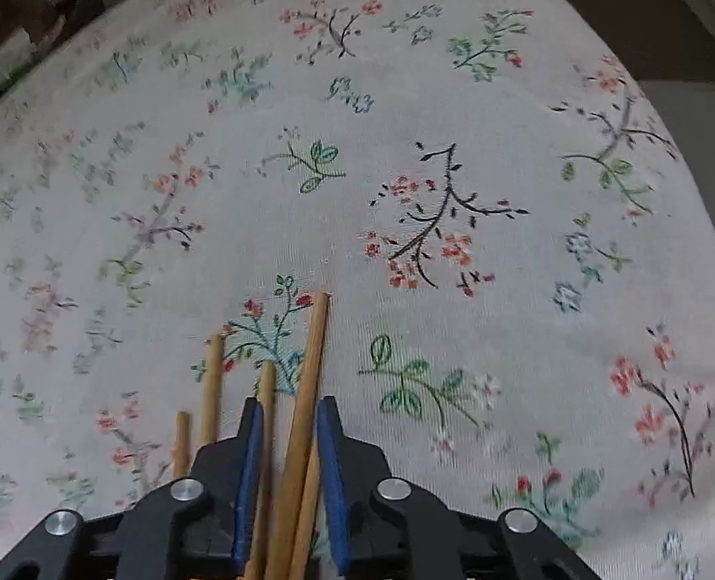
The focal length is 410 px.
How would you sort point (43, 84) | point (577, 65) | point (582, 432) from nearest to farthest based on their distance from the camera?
point (582, 432) → point (577, 65) → point (43, 84)

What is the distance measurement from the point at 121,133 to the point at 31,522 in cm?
23.1

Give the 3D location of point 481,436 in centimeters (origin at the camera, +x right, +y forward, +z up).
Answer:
(4.0, 11.9, -4.4)

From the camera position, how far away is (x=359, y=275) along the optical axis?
0.14 meters

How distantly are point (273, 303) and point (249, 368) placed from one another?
25mm

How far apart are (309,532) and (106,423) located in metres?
0.10

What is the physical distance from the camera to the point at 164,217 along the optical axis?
16.7 centimetres

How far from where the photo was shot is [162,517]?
6.1cm

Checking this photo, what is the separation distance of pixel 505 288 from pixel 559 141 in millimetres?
61

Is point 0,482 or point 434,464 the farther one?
point 0,482

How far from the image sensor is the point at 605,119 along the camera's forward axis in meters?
0.13

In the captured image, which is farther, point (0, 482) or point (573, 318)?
point (0, 482)

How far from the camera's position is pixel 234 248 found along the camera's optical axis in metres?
0.15

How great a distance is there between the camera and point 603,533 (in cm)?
9.9

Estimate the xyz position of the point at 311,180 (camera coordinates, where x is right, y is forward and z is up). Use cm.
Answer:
(-1.7, 15.4, 4.2)

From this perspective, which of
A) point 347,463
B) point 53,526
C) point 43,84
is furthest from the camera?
point 43,84

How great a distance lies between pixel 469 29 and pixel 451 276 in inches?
4.55

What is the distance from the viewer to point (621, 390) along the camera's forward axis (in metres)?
0.11

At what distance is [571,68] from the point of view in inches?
5.45

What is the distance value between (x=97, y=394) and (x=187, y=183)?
0.10 m

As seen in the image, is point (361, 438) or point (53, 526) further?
point (361, 438)

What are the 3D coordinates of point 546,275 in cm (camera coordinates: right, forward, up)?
(6.3, 12.5, 0.5)

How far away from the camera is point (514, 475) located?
0.11 metres
